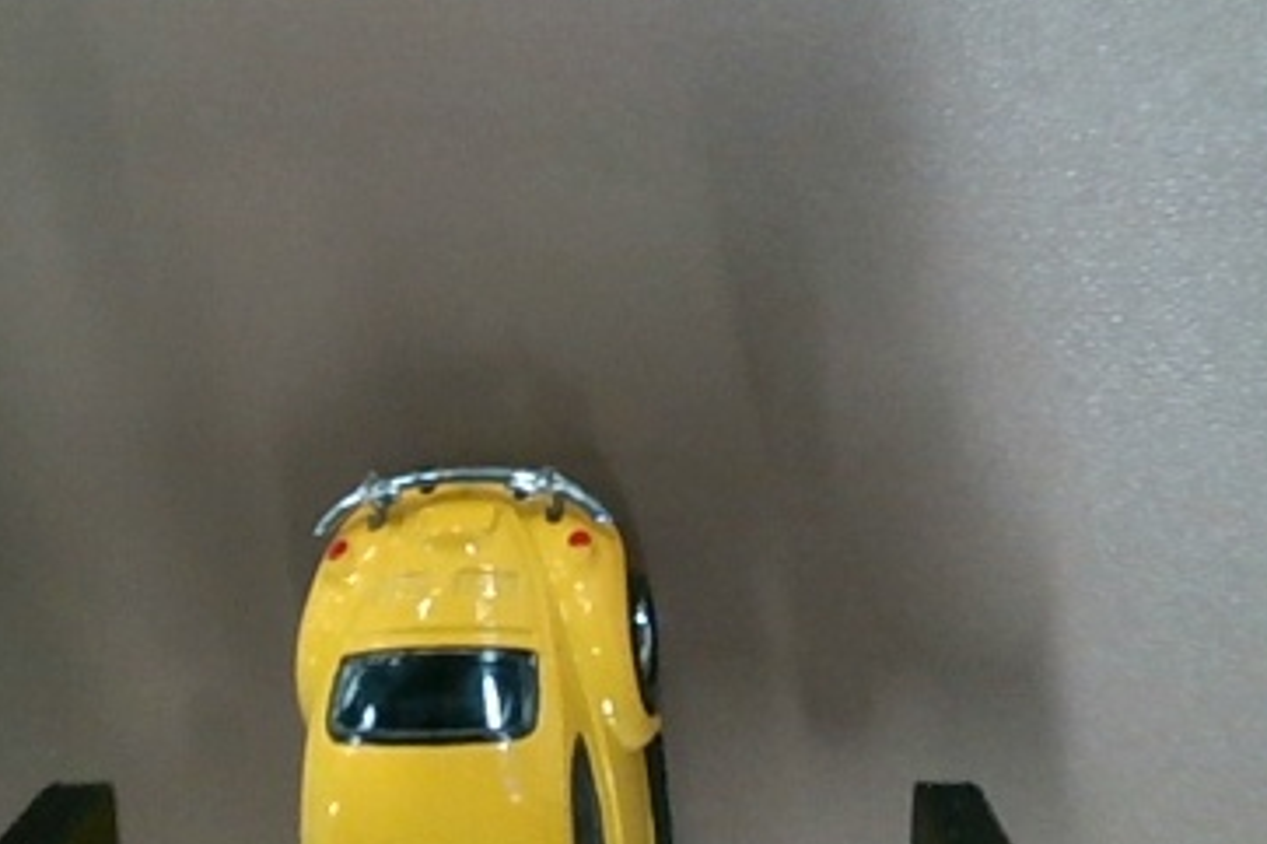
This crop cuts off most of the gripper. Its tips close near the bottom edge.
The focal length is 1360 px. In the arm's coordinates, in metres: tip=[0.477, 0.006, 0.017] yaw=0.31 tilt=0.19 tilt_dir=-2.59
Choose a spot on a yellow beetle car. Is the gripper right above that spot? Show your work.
Yellow beetle car: pixel (481, 821)
Spot straight below the gripper: (517, 812)
Gap right in the image ~ -0.003 m
Gap up in the image ~ 0.002 m
Image right, in the arm's axes = (cos(yaw), sin(yaw)) = (cos(0.31), sin(0.31)) = (0.952, 0.305)
Image up, in the arm's axes = (-sin(yaw), cos(yaw)) = (-0.305, 0.952)
Move = gap right * image right + gap up * image up = -0.003 * (0.952, 0.305) + 0.002 * (-0.305, 0.952) = (-0.003, 0.001) m
New position = tip + move = (0.477, 0.006) + (-0.003, 0.001) = (0.474, 0.007) m
Length of the move = sqrt((-0.003)**2 + 0.001**2) = 0.003 m
Lined up (within 0.02 m)? 0.003 < 0.02, so yes
